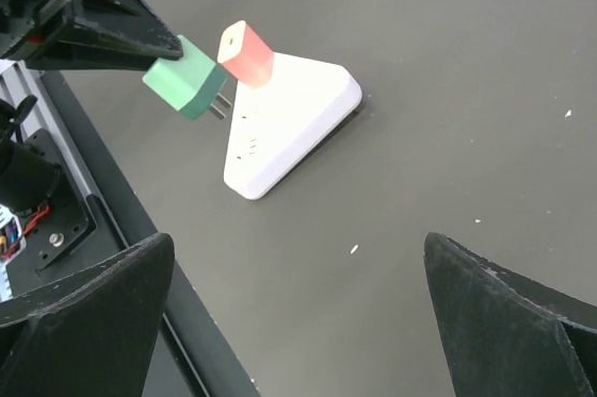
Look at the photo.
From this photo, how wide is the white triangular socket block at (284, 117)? Looks like 121mm.
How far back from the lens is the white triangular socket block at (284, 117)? Roughly 344mm.
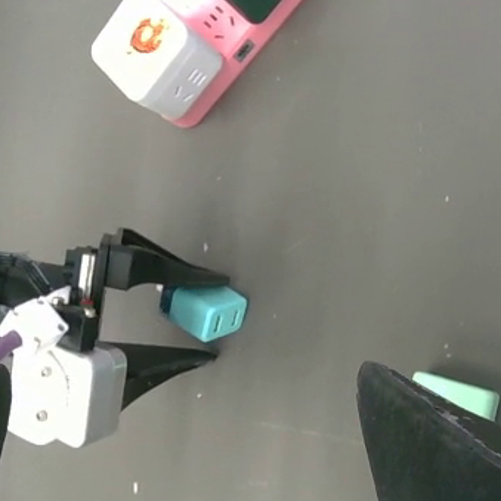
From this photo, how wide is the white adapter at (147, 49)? Looks like 75mm.
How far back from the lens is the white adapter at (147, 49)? Roughly 362mm.
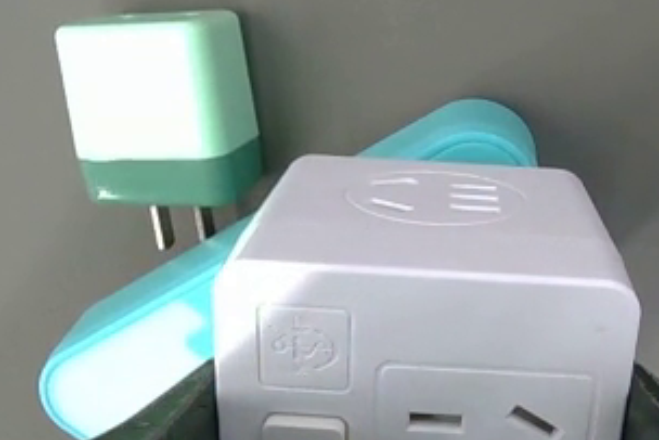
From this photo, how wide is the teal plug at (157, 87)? Looks like 45mm.
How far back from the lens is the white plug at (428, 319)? Roughly 114mm.
